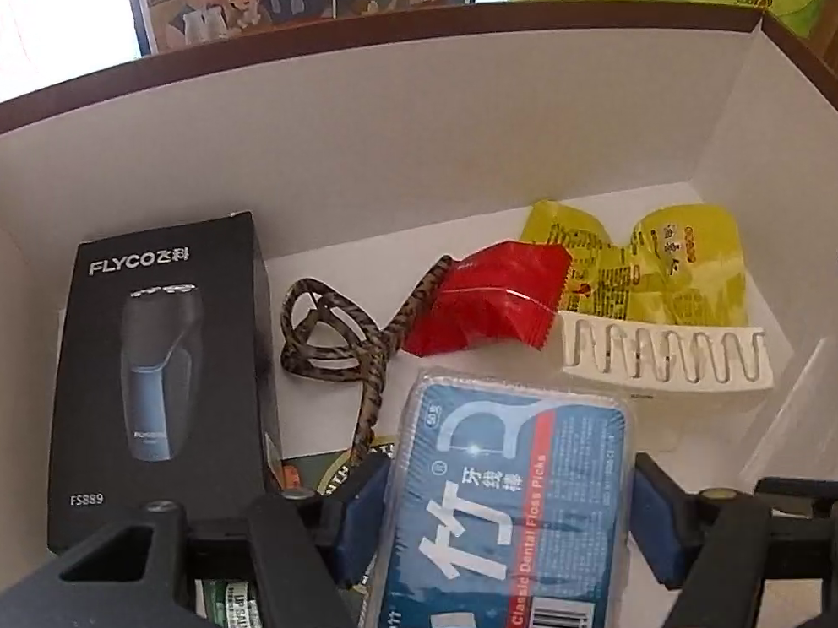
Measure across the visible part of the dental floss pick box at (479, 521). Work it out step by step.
Actual span: about 4.7 cm
Edges: (387, 508), (625, 542)
Apparent span = sqrt((625 - 387)^2 + (542 - 508)^2) = 240 px
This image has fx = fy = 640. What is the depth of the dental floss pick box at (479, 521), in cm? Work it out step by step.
Depth = focal length * actual span / apparent span = 640 * 4.7 / 240 = 12.5 cm
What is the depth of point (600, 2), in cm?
22.1
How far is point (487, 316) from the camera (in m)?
0.23
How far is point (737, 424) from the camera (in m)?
0.26
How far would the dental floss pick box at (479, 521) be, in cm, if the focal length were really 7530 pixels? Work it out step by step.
Depth = focal length * actual span / apparent span = 7530 * 4.7 / 240 = 147.5 cm
